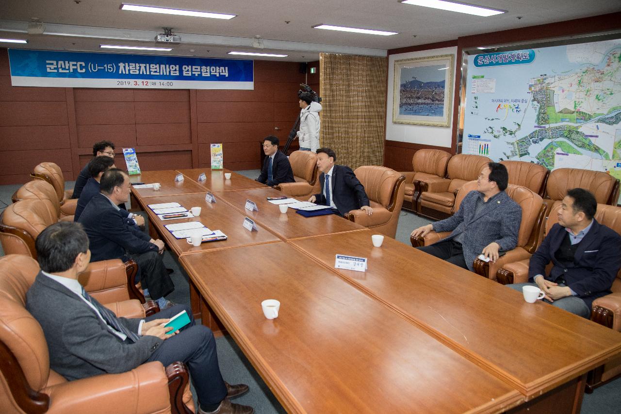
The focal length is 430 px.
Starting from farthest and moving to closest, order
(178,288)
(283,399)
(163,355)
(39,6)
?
(39,6), (178,288), (163,355), (283,399)

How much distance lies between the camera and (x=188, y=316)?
2.31 m

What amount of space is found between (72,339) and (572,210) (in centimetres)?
282

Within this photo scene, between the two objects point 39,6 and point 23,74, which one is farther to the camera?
point 23,74

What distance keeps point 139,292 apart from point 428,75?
6325mm

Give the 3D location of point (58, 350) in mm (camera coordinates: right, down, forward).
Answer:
(-982, 559, 1671)

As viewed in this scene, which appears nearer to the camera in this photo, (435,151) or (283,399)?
(283,399)

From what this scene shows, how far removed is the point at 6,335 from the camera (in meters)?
1.44

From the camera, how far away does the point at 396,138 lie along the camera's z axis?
856 centimetres

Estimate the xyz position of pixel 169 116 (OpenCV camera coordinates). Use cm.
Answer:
(-332, -213, 1006)

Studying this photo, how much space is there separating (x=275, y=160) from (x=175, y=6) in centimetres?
218

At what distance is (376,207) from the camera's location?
14.6ft

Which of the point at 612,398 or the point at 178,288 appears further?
the point at 178,288

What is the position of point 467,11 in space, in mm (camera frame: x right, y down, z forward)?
(1801, -2238, 4922)

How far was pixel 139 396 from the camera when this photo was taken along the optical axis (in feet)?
5.37

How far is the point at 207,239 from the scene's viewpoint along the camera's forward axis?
2.96m

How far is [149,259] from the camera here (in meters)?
3.27

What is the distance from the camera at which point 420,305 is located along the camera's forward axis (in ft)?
6.64

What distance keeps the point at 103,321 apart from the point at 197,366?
487 mm

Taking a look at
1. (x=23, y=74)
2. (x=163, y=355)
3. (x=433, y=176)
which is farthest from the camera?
(x=23, y=74)

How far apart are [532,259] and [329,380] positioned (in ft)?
6.81

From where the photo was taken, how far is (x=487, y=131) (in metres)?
6.61

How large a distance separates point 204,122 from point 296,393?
970 cm
